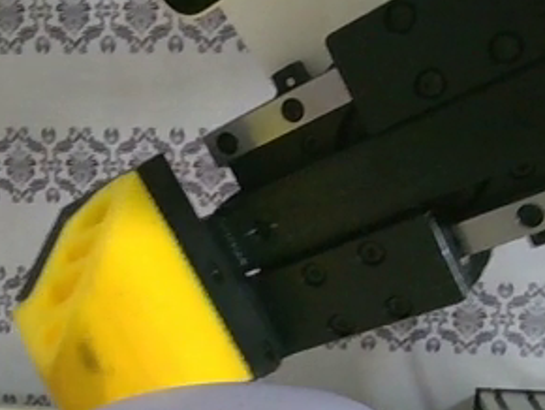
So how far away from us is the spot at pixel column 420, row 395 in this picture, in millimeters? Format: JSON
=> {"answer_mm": 697}
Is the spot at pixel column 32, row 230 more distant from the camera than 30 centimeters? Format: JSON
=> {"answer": true}
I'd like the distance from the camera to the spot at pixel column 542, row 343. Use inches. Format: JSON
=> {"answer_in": 27}
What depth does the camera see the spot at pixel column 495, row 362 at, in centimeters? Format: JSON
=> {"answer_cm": 69}
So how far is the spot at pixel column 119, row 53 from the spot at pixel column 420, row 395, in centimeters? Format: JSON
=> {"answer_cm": 42}
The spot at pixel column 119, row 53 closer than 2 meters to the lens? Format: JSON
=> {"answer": true}
